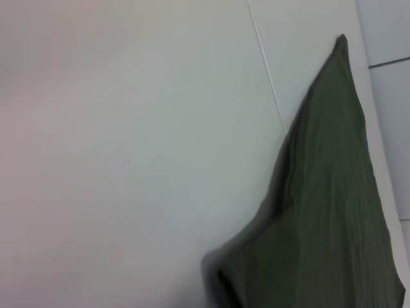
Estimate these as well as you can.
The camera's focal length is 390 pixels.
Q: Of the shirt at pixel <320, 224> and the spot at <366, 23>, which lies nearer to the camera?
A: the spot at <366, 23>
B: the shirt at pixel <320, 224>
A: B
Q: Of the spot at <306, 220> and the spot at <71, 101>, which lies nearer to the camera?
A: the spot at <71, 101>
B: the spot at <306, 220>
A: A
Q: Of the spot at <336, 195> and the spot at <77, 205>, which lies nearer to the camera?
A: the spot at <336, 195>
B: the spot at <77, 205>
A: B
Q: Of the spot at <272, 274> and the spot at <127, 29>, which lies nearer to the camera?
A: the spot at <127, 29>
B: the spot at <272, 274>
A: A
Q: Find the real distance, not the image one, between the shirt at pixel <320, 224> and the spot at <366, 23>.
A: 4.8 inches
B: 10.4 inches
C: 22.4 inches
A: C
